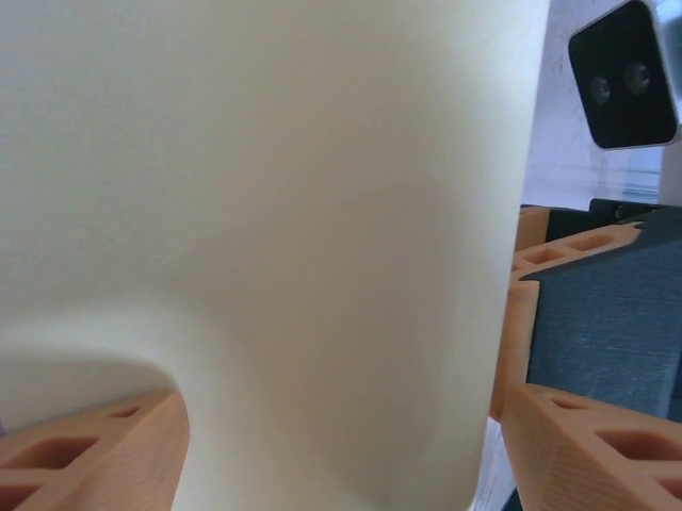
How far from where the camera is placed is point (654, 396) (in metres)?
0.09

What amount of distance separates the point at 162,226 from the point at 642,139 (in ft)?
0.48

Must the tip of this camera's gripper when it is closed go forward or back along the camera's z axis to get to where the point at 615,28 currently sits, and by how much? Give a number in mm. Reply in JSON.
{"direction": "forward", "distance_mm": 33}

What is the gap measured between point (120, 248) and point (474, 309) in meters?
0.07

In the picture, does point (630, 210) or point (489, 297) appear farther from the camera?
point (630, 210)

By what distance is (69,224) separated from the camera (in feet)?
0.24

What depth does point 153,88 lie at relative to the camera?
78mm

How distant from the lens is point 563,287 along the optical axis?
9.0 centimetres

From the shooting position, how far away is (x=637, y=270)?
8.8 cm

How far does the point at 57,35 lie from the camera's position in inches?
2.61

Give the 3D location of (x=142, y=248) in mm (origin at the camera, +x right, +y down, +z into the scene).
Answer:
(-38, -1, 81)

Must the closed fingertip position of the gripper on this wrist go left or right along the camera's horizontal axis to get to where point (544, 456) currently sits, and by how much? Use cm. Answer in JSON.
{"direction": "right", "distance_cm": 3.7}

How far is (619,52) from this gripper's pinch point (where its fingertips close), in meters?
0.14

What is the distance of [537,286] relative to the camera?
90mm

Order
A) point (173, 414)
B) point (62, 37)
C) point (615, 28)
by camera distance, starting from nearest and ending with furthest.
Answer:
point (62, 37) → point (173, 414) → point (615, 28)

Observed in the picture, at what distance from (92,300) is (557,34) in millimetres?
278

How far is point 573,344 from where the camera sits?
0.301 ft

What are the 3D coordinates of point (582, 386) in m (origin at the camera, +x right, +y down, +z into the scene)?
(0.056, 0.030, 0.093)

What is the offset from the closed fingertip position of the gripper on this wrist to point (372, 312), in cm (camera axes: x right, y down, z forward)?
(0.7, -2.1, 0.0)

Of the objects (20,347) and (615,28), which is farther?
(615,28)

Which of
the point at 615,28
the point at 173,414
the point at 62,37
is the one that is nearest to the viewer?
the point at 62,37

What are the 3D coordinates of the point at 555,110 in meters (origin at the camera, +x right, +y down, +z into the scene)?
(0.143, -0.093, 0.268)

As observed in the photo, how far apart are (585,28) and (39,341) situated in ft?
0.58

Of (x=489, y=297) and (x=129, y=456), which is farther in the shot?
(x=489, y=297)

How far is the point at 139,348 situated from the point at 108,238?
2.4 centimetres

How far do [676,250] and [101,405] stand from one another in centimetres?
12.3

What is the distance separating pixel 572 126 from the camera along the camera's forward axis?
1.002 ft
